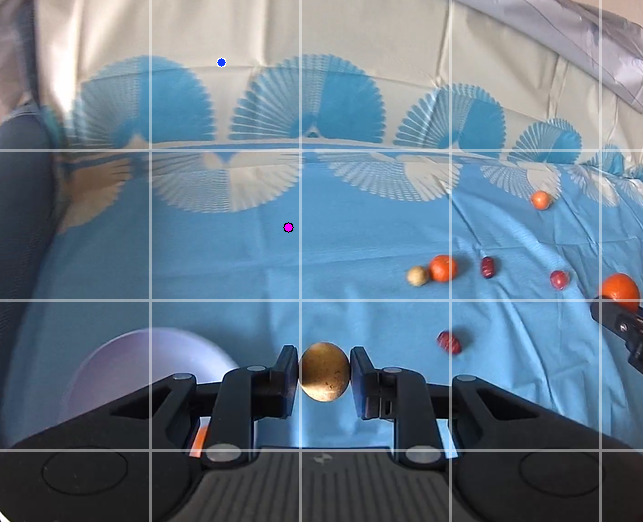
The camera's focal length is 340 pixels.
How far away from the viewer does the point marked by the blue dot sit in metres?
0.446
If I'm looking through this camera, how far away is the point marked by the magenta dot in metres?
0.458
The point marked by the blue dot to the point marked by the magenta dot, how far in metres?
0.286
